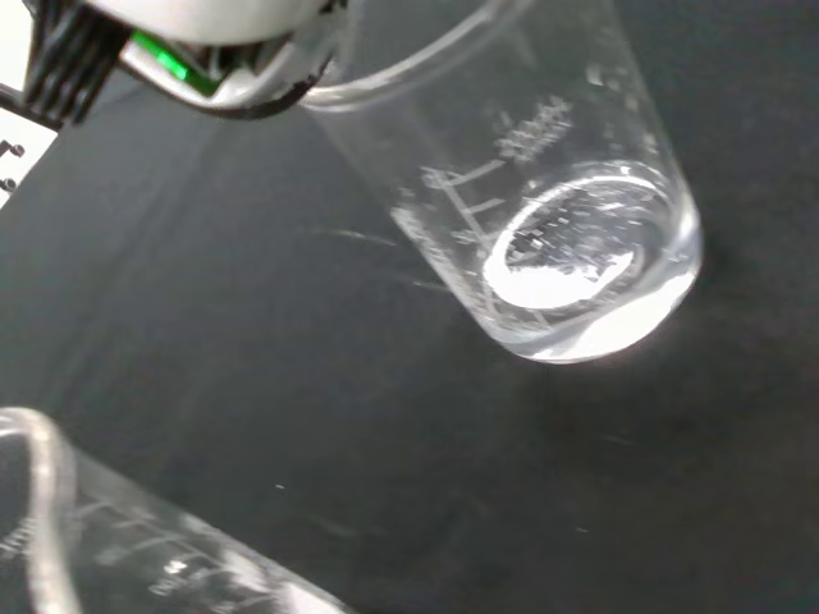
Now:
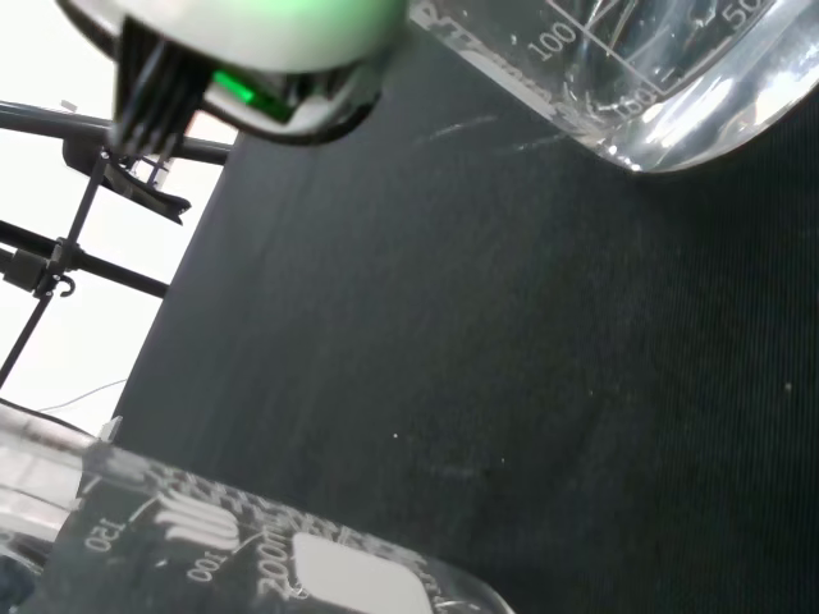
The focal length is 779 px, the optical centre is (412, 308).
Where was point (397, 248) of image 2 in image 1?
[289, 321]
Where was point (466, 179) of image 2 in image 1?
[364, 288]
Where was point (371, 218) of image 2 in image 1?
[262, 280]
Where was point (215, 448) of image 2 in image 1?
hidden
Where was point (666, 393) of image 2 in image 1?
[509, 513]
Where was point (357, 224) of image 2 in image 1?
[245, 280]
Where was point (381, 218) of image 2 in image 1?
[273, 285]
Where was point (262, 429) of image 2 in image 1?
[121, 442]
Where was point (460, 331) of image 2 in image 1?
[349, 417]
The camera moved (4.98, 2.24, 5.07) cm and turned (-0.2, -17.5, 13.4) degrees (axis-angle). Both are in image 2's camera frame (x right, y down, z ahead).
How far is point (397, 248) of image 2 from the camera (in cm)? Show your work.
Match in image 1: (289, 321)
Lens distortion: small
Corrected for the turn = (289, 321) rotated by (0.2, 17.5, -13.4) degrees = (533, 319)
Disparity in x = 533 - 397 = 136 px
Pixels from centre = 533 - 412 = 121 px
Depth = (focal length * move right - pixels from centre * move ahead) / disparity = (779 * 4.98 - 121 * 5.07) / 136 = (3879.42 - 613.47) / 136 = 3265.95 / 136 = 24.0 cm
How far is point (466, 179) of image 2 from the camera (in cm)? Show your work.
Match in image 1: (364, 288)
Lens distortion: small
Corrected for the turn = (364, 288) rotated by (0.2, 17.5, -13.4) degrees = (600, 268)
Disparity in x = 600 - 466 = 134 px
Pixels from centre = 600 - 412 = 188 px
Depth = (focal length * move right - pixels from centre * move ahead) / disparity = (779 * 4.98 - 188 * 5.07) / 134 = (3879.42 - 953.16) / 134 = 2926.26 / 134 = 21.8 cm
